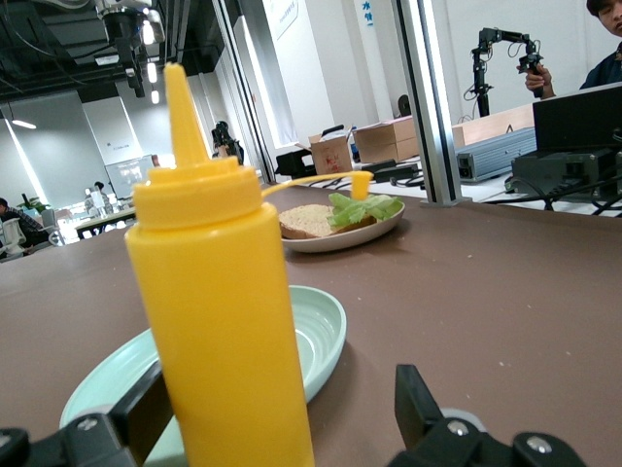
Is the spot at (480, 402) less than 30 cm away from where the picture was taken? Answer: Yes.
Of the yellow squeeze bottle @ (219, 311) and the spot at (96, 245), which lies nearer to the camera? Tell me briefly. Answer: The yellow squeeze bottle @ (219, 311), by the look of it.
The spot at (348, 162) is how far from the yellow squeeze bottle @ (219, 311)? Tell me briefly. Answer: Straight line: 127.3 cm.
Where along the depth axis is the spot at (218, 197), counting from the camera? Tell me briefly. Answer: Maybe 9.3 cm.
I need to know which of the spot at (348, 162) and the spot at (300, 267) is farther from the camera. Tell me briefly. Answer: It's the spot at (348, 162).
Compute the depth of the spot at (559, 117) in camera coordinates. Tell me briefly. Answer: Roughly 50.1 cm.
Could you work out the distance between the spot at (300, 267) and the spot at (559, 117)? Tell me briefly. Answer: That's roughly 40.1 cm.
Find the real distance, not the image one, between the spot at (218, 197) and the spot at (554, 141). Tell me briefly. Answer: I'd say 57.2 cm.
